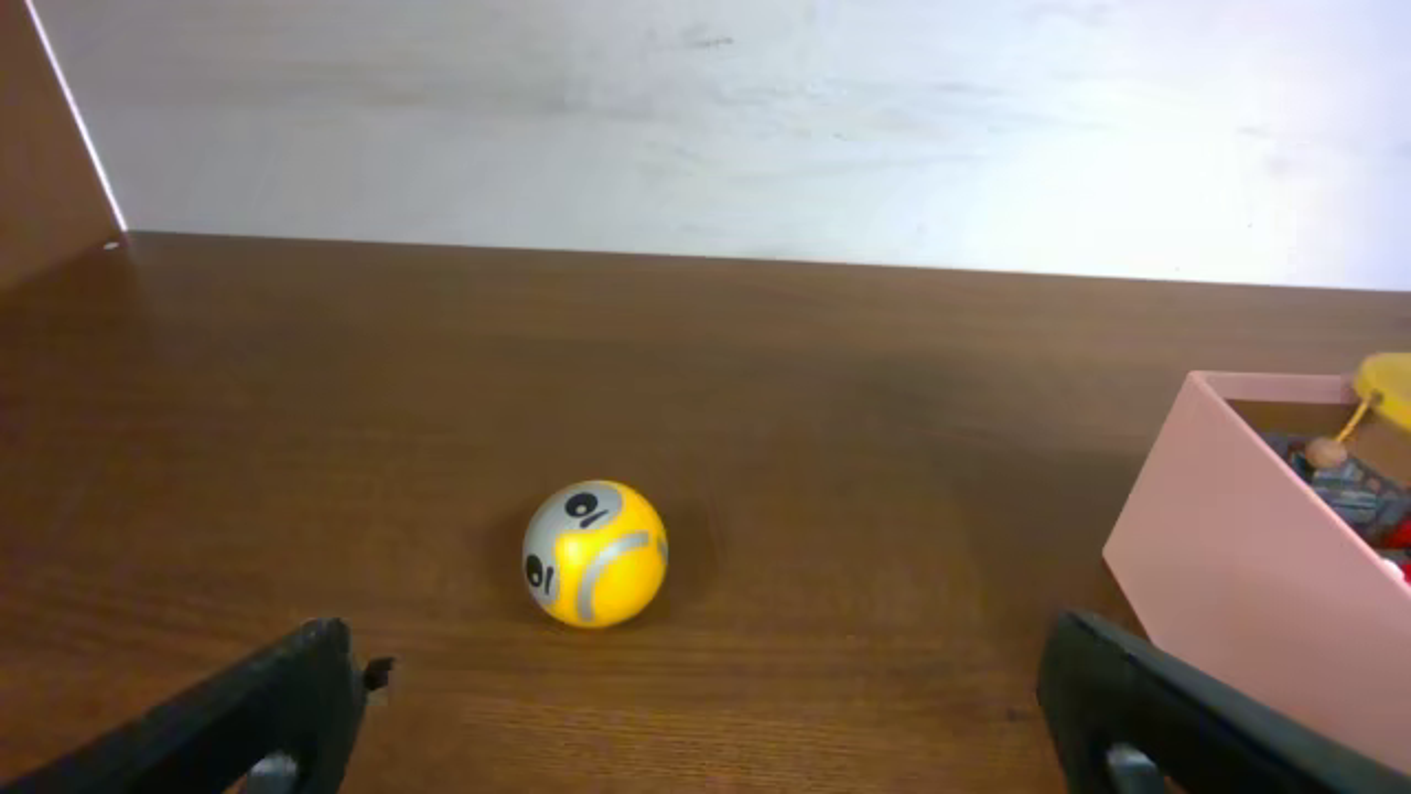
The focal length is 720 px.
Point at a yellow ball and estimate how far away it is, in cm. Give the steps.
Position in the image: (596, 539)
Opposite edges: (595, 481), (595, 627)
Size in pixels = 627 - 481 = 146 px
Physical size ~ 5.6 cm
Depth = focal length * physical size / size in pixels = 720 * 5.6 / 146 = 27.6 cm
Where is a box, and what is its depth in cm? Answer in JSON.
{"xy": [1266, 596], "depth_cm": 23.7}
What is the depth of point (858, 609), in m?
0.310
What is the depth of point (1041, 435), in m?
0.420
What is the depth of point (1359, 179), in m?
0.557
